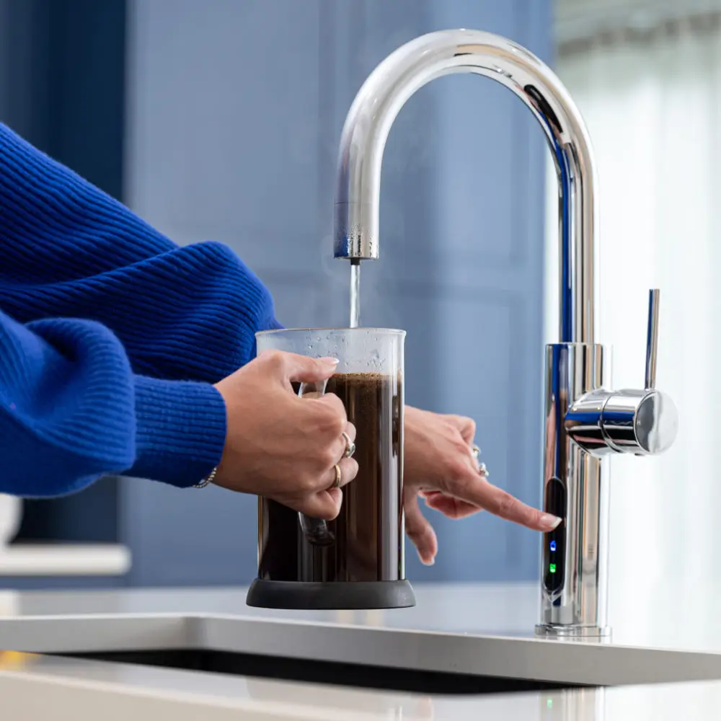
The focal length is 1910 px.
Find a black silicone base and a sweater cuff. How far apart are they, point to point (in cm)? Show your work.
Black silicone base: at (330, 594), depth ≈ 121.2 cm
Sweater cuff: at (177, 430), depth ≈ 122.2 cm
Offset in the image plane ≈ 14.3 cm
Depth offset = 122.2 - 121.2 = 1.0 cm
Total distance = sqrt(offset in the image plane^2 + depth offset^2) = sqrt(14.3^2 + 1.0^2) = 14.3 cm
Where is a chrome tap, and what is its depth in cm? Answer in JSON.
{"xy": [576, 350], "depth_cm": 131.6}
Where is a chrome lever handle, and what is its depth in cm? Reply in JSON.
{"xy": [627, 409], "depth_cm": 126.1}
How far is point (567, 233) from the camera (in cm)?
134.3
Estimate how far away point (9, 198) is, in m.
1.520
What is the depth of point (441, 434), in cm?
146.7
